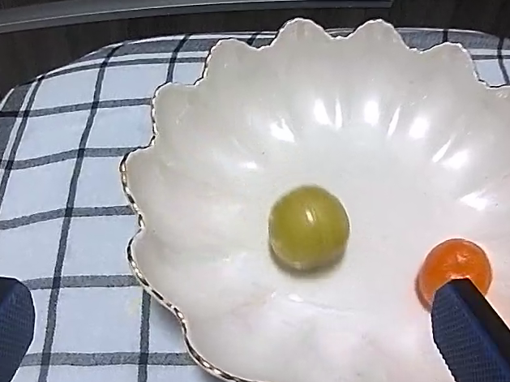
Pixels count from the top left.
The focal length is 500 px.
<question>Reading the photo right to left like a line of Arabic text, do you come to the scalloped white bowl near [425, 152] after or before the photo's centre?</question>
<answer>Before.</answer>
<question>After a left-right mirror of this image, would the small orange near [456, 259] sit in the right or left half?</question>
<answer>Left.</answer>
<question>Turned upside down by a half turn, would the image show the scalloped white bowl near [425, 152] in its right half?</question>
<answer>No.</answer>
